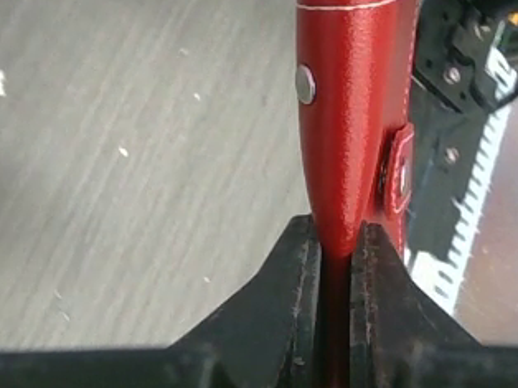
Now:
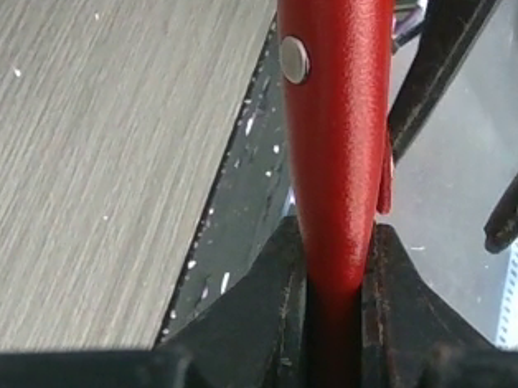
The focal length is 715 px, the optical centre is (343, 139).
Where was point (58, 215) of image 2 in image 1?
[161, 278]
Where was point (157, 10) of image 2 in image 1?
[255, 86]
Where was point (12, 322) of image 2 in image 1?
hidden
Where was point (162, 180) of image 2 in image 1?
[263, 244]
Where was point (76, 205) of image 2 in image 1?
[179, 268]
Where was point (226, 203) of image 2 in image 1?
hidden
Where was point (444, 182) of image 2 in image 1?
out of view
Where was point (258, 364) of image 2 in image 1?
on the gripper
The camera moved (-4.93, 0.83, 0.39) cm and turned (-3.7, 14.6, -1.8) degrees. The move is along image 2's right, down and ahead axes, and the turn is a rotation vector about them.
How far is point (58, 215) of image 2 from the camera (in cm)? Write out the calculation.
Same point in image 1: (161, 278)
Lens distortion: small
Without the rotation = (161, 278) rotated by (3.7, -14.6, 1.8) degrees = (-52, 233)
Parallax in x = -52 - 58 = -110 px
Pixels from centre = -52 - 343 = -395 px
Depth = (focal length * move right - pixels from centre * move ahead) / parallax = (715 * (-4.93) - (-395) * 0.39) / (-110) = (-3524.95 - (-154.05)) / (-110) = -3370.9 / (-110) = 30.6 cm
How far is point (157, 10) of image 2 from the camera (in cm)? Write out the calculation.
Same point in image 1: (255, 86)
Lens distortion: small
Without the rotation = (255, 86) rotated by (3.7, -14.6, 1.8) degrees = (61, 28)
Parallax in x = 61 - 157 = -96 px
Pixels from centre = 61 - 343 = -282 px
Depth = (focal length * move right - pixels from centre * move ahead) / parallax = (715 * (-4.93) - (-282) * 0.39) / (-96) = (-3524.95 - (-109.98)) / (-96) = -3414.97 / (-96) = 35.6 cm
